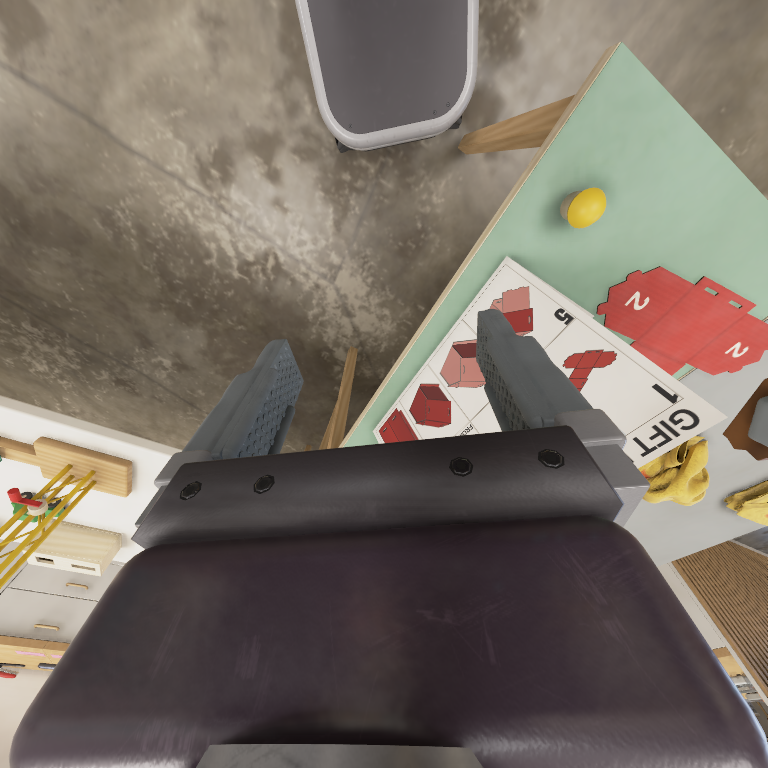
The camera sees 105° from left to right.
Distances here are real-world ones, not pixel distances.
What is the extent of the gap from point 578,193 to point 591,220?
0.044m

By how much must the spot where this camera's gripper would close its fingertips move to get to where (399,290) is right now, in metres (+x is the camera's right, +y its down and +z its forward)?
(0.068, -0.388, 1.117)

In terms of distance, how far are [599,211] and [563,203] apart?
5.0cm

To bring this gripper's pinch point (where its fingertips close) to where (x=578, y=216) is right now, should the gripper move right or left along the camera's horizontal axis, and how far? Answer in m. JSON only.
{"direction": "right", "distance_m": 0.239}

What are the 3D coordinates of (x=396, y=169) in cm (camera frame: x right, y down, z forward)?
(4.3, -74.5, 101.4)

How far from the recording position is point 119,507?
2.957 feet

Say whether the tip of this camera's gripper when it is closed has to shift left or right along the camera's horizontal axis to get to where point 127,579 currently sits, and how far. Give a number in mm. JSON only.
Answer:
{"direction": "left", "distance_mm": 45}

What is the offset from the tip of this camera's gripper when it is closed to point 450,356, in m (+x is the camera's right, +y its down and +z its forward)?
(0.113, -0.028, 0.342)

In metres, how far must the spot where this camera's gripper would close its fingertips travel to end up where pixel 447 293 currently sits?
0.355

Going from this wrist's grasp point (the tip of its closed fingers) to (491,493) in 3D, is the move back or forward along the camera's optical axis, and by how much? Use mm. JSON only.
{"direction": "back", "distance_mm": 98}

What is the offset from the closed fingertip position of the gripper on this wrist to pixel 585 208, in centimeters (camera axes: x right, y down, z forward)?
(24.3, -19.3, 19.9)

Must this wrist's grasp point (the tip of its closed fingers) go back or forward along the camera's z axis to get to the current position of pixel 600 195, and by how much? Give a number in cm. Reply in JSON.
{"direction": "forward", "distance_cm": 19.3}

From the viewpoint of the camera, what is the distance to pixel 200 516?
0.061 meters

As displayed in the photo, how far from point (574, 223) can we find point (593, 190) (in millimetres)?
36

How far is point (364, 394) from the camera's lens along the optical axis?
5.332 feet

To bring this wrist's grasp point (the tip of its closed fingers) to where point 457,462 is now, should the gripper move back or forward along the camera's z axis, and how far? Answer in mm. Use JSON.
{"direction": "back", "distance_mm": 91}

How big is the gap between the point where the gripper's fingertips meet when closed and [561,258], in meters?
0.417

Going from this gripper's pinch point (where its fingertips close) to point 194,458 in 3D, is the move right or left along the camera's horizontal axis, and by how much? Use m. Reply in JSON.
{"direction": "left", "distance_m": 0.056}

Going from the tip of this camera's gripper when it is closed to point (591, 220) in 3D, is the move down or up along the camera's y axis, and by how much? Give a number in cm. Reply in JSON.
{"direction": "up", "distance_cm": 18.3}

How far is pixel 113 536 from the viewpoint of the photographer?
98.6 centimetres
